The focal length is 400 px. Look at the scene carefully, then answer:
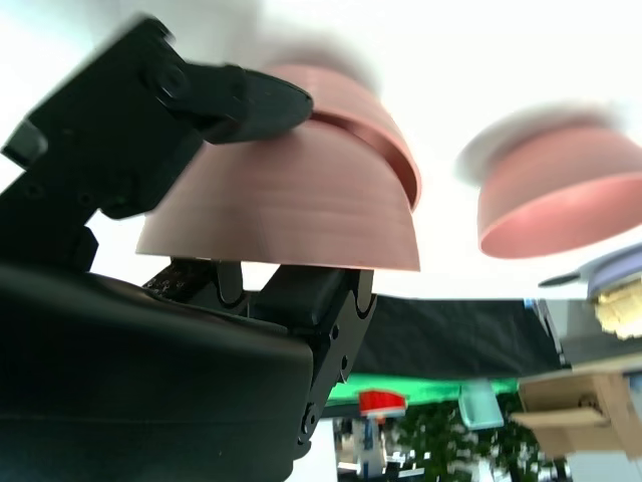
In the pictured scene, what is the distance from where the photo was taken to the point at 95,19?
0.174 metres

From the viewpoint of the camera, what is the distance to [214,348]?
0.069 m

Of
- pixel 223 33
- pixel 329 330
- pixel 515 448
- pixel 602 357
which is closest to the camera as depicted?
pixel 329 330

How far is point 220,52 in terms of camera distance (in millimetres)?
198

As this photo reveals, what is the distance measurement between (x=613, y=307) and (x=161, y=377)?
63.8 centimetres

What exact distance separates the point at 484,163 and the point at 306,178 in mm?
242

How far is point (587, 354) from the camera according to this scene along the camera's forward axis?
1.487 m

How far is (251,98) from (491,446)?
416.4 cm

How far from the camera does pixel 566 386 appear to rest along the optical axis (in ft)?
5.673

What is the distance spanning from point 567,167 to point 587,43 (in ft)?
0.221

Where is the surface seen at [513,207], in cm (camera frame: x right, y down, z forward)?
(11.5, -2.2, 24.0)

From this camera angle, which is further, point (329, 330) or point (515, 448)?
point (515, 448)

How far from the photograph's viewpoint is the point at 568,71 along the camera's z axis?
0.232 m

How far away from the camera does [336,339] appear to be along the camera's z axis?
11.3 cm

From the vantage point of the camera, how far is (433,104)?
0.815 ft

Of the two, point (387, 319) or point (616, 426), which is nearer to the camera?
point (387, 319)

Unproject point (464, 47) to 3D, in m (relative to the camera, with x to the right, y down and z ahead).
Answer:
(0.075, -0.105, 0.210)

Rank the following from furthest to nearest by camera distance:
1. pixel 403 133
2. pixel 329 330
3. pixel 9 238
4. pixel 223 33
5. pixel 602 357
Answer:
pixel 602 357 > pixel 403 133 > pixel 223 33 > pixel 329 330 > pixel 9 238

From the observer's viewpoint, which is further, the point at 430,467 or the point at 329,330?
the point at 430,467

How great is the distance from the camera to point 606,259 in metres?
0.514

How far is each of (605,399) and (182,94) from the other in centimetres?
210.1

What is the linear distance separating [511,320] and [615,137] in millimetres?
712

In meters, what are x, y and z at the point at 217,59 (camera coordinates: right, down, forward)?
(-0.055, -0.094, 0.201)
